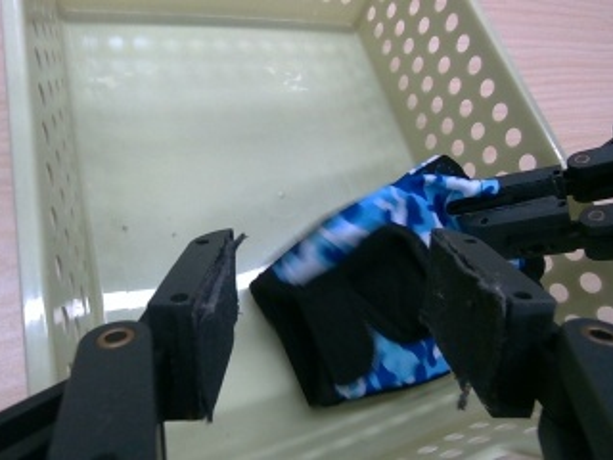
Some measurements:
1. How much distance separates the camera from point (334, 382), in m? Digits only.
0.166
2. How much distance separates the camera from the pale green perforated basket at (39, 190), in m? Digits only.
0.116
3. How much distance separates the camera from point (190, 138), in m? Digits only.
0.222
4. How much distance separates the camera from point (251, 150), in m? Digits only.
0.232
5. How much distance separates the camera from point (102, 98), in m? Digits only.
0.214
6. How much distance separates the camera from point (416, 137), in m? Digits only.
0.261
